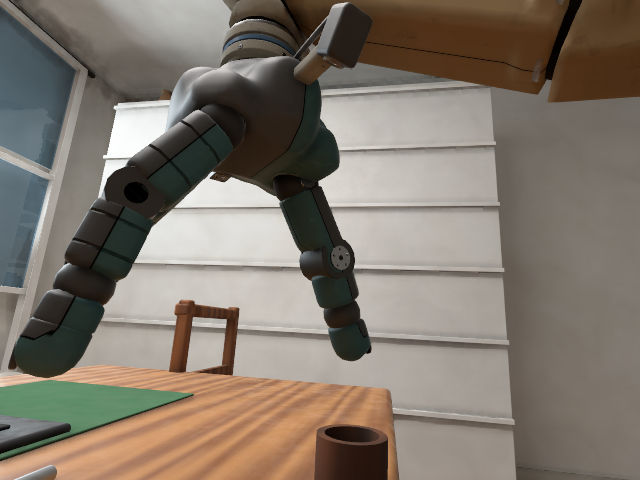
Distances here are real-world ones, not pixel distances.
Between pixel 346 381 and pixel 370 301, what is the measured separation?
481 mm

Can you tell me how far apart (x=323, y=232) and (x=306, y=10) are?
0.497 feet

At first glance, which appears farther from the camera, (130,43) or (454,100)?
(130,43)

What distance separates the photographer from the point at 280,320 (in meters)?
2.238

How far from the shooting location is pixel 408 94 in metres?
2.460

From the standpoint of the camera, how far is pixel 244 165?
0.245 m

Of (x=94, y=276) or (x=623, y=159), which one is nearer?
(x=94, y=276)

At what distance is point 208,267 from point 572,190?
2675mm

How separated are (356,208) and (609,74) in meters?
2.153

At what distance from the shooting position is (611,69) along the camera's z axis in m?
0.176

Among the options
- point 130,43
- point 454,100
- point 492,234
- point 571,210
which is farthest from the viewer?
point 130,43

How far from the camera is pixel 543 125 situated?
2.805 meters

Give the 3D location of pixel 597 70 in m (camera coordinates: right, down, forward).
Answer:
(0.137, -0.084, 0.178)

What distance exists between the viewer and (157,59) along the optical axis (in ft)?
9.923

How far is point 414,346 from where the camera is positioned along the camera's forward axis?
81.38 inches

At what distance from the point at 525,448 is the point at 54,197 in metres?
3.739

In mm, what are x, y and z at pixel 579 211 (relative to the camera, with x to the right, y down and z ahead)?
(1881, -207, 2607)

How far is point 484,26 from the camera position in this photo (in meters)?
0.188

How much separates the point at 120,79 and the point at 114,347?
7.940 ft

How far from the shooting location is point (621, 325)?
2390mm

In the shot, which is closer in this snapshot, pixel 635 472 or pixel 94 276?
pixel 94 276

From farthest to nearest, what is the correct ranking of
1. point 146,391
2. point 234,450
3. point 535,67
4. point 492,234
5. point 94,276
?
point 492,234, point 146,391, point 234,450, point 535,67, point 94,276

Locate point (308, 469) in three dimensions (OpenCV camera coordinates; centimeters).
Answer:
(-1.3, 25.0, 39.1)
